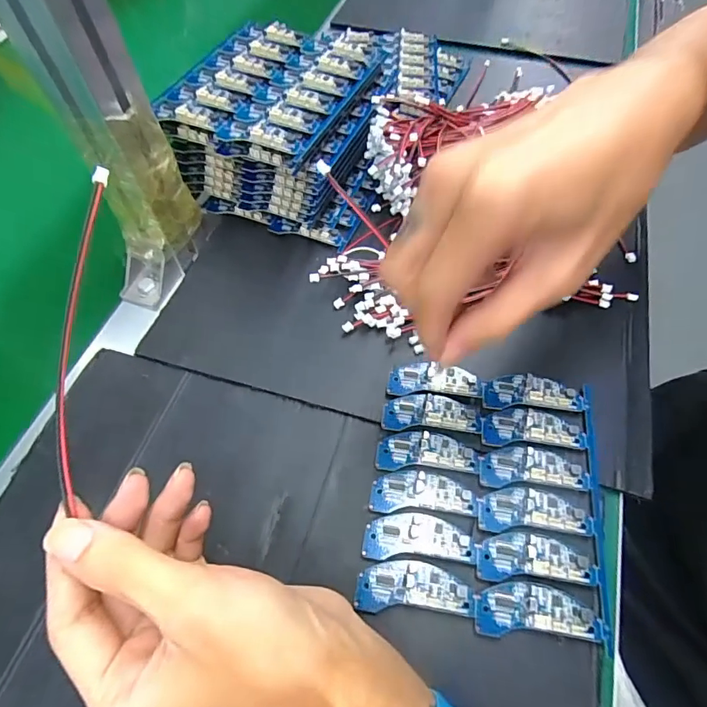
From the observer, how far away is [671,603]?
350 millimetres

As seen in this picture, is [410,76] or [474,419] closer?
[474,419]

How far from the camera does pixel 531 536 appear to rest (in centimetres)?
26.7

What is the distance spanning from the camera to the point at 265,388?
328 millimetres

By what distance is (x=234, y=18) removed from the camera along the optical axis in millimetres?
1001

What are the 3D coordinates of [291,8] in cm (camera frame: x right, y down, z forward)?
(-14.0, -77.6, 104.3)

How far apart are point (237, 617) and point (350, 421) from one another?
163mm

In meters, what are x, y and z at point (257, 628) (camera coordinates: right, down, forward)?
(-0.034, 0.096, 0.162)

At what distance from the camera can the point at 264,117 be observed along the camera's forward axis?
1.136 ft

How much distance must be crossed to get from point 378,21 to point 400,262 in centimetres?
68.2

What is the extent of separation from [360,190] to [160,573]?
35.4cm

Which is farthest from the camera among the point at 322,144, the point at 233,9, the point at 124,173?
the point at 233,9

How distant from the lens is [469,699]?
0.237 meters

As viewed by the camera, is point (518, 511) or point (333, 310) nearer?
point (518, 511)

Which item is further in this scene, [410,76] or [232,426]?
[410,76]

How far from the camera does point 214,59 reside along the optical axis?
39.6cm

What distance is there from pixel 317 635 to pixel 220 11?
117.2 centimetres

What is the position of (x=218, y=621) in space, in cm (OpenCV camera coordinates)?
(-4.7, 9.2, 16.0)

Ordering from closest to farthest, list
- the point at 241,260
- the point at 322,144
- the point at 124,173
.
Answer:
1. the point at 124,173
2. the point at 322,144
3. the point at 241,260

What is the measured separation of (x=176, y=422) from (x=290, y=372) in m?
0.084

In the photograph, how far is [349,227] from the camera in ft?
1.358

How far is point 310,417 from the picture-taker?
1.036ft

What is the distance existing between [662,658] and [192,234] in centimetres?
50.2
